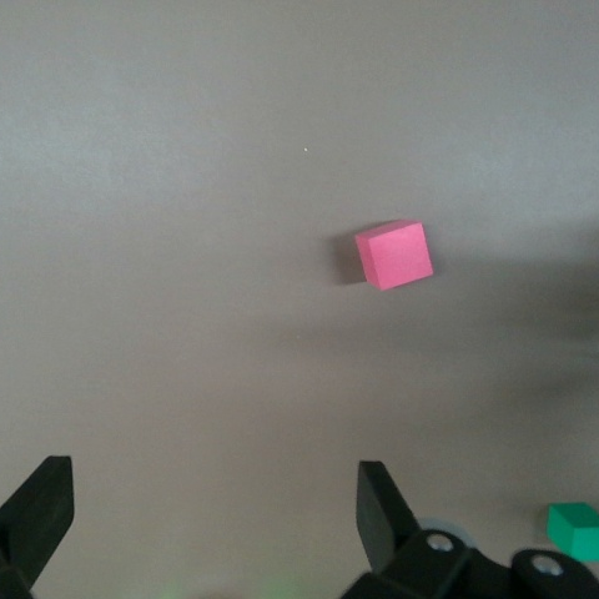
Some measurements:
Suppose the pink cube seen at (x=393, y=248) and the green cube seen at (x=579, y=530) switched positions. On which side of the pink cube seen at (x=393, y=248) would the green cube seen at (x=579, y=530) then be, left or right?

left

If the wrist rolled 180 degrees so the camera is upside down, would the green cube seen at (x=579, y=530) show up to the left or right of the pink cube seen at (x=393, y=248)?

left

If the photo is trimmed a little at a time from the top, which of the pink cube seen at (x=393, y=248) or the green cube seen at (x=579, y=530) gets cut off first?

the pink cube

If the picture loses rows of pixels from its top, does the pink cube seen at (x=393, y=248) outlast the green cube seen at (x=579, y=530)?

no

